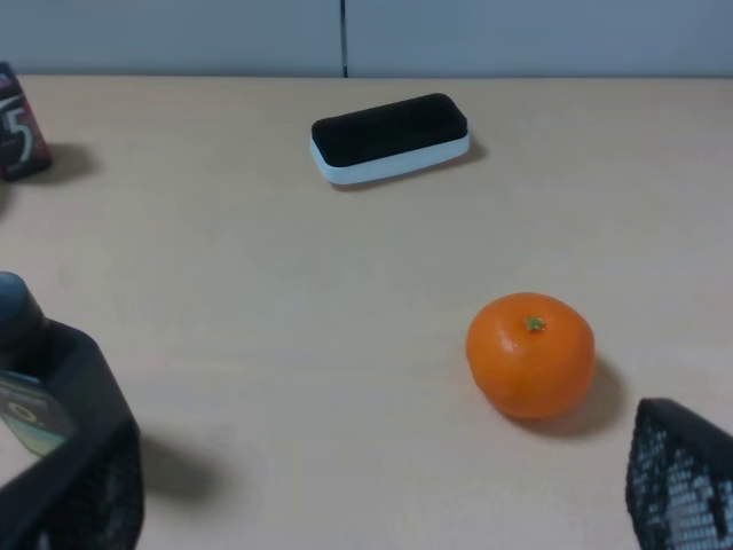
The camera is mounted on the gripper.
The spot at pixel x=410, y=162 vs the spot at pixel x=372, y=324, which is nearer the lens?
spot at pixel x=372, y=324
What is the depth value of the spot at pixel x=389, y=251 (millimetres)? Roughly is fine. Number only.
519
Measure the straight-line distance from the spot at pixel x=400, y=504 to the spot at pixel x=489, y=447. Give it in millimetres. Roughly is fine. Number only.
64
Now determine: the spot at pixel x=489, y=447 or the spot at pixel x=110, y=453, which is farther from the camera?
spot at pixel x=489, y=447
Estimate the camera's range to the spot at pixel x=598, y=191. Give it in millimetres. Roughly is fine. Number only.
564
Based on this photo, what's the distance between the spot at pixel x=110, y=453 and the spot at pixel x=389, y=251 (millimetres)? Roughly is fine. Number only.
419
I'd like the distance from the camera to the spot at pixel x=400, y=504. Give it in millimetres. Roughly is fine. Number only.
392
